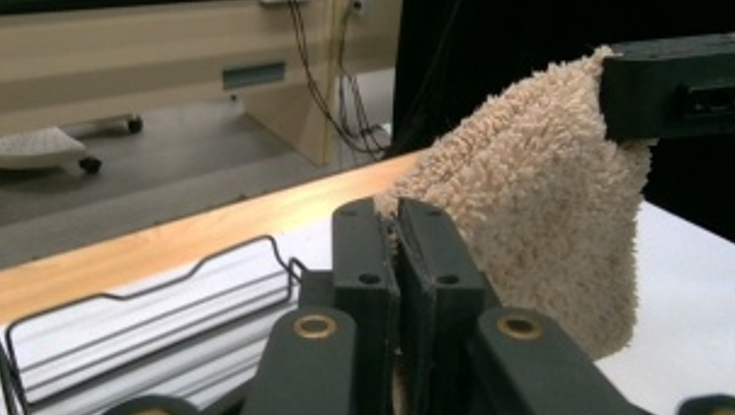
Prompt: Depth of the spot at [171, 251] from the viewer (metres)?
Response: approx. 0.49 m

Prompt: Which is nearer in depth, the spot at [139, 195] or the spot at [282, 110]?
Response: the spot at [139, 195]

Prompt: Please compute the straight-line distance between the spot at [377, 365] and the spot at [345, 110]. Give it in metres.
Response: approx. 1.81 m

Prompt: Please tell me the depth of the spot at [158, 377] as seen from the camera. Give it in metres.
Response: approx. 0.35 m

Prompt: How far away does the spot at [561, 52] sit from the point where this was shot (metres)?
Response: approx. 1.45 m

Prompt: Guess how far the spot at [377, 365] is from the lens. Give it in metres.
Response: approx. 0.08 m

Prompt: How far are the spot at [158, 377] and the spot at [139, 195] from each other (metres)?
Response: approx. 1.42 m

